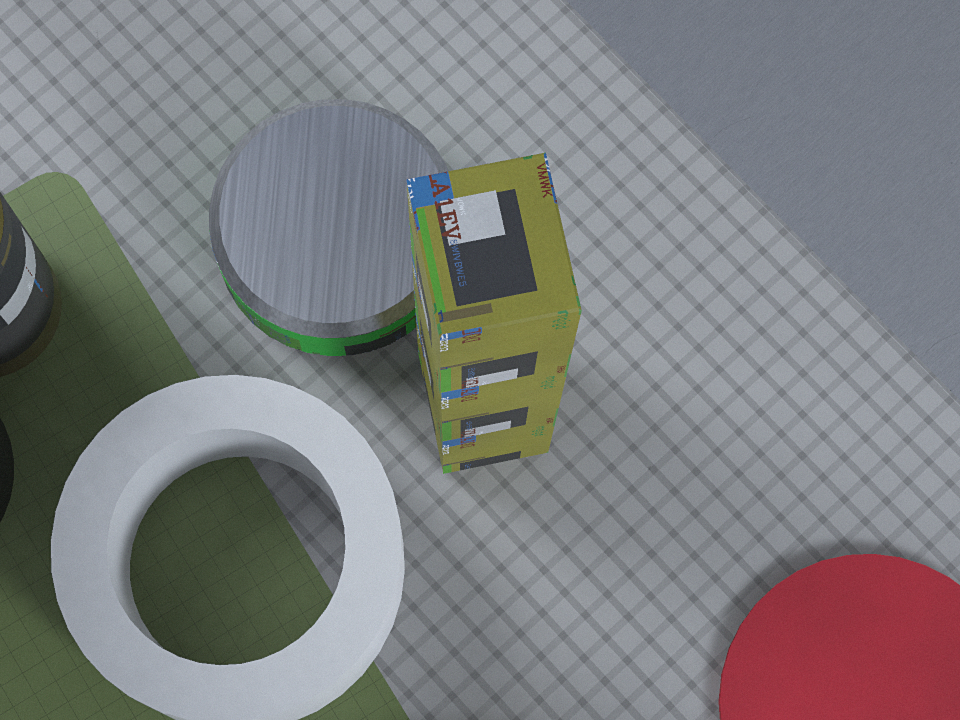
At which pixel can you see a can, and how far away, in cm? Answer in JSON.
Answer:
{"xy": [322, 225], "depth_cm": 70.1}

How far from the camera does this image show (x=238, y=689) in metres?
0.652

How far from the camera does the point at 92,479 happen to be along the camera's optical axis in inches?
26.24

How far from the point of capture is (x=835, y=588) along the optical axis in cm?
70.6

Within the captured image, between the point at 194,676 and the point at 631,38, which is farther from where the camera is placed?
the point at 631,38

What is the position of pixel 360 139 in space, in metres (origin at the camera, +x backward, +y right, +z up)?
(-0.708, -0.041, 0.075)

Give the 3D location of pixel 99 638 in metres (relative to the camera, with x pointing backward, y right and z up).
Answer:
(-0.655, -0.120, -0.088)

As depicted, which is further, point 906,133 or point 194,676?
point 906,133

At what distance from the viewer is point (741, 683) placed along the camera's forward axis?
698mm

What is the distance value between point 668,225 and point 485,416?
13.8 centimetres

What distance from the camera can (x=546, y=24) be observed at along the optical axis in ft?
2.482

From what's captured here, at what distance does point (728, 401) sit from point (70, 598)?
0.770 ft

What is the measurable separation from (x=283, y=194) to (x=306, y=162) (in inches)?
0.54

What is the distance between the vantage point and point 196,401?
2.207ft

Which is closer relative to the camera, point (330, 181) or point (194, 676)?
point (194, 676)

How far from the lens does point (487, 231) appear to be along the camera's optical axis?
53.6cm

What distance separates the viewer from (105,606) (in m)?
0.657

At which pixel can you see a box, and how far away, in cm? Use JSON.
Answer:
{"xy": [492, 308], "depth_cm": 53.1}

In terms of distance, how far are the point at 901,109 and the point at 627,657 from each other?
1083 mm
